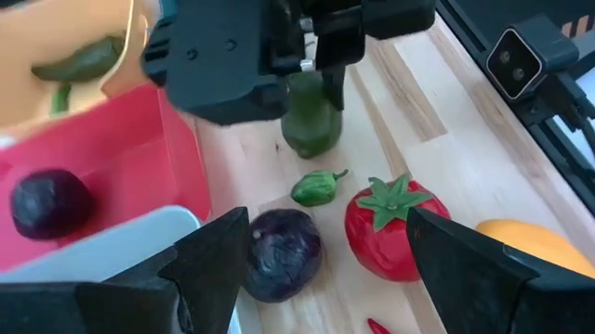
With a dark bar growing down from the image's top, would the purple plum stay uncovered longer than the small green pepper located at (316, 188)?
Answer:
yes
After a quarter turn clockwise of the image, which of the small green pepper located at (316, 188) or the purple plum lies closer to the left edge?
Answer:
the purple plum
